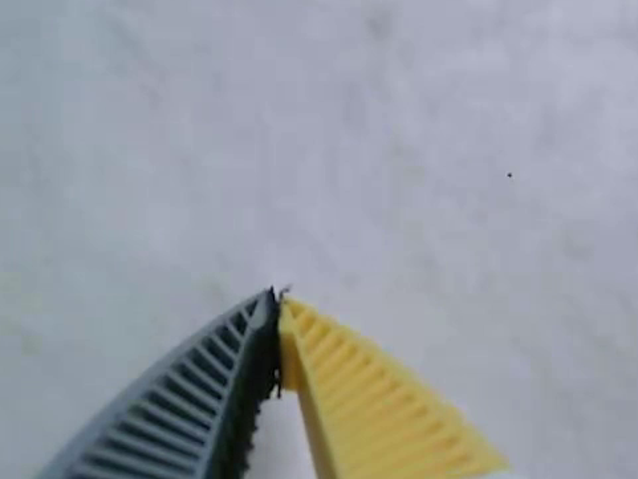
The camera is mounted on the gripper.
Of the spot at x=17, y=246 and the spot at x=578, y=478, the one nearer the lens is the spot at x=578, y=478.
The z-distance from the camera to the spot at x=389, y=327 is 15.4 centimetres.
The direct distance between the spot at x=263, y=35 and the spot at x=524, y=112 works out to 7.6 centimetres.
